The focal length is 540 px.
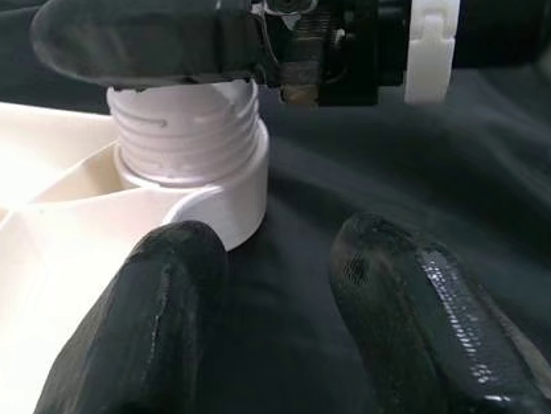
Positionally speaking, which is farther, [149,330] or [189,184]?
[189,184]

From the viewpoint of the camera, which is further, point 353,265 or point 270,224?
point 270,224

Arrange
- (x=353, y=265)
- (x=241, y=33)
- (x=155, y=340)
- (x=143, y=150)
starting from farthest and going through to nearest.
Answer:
(x=143, y=150), (x=241, y=33), (x=353, y=265), (x=155, y=340)

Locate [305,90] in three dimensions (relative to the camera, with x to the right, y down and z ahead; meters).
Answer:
(0.007, -0.029, 0.135)

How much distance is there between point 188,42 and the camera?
0.397ft

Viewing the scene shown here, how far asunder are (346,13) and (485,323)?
83 millimetres

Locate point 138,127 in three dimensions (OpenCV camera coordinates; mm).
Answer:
(-43, -25, 163)

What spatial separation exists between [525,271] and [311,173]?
95 mm

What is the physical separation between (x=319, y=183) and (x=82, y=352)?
0.184 meters

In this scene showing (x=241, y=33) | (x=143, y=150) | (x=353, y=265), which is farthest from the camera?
(x=143, y=150)

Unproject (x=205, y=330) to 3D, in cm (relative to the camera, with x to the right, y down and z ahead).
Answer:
(-1.0, 1.7, 7.5)

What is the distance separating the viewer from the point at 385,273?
7.6cm

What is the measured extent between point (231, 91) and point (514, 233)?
138 mm

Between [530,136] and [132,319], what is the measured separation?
0.810ft

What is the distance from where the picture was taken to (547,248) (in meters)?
0.227

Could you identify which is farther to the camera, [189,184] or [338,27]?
[189,184]

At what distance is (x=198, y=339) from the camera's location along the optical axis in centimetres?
7.0

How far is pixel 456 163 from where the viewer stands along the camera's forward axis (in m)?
0.250

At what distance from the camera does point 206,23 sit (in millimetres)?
118

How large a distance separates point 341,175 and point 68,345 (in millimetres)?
187

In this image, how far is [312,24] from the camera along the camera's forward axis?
12.4 centimetres

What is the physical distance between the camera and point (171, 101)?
0.154 meters

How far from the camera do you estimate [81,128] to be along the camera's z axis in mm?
204
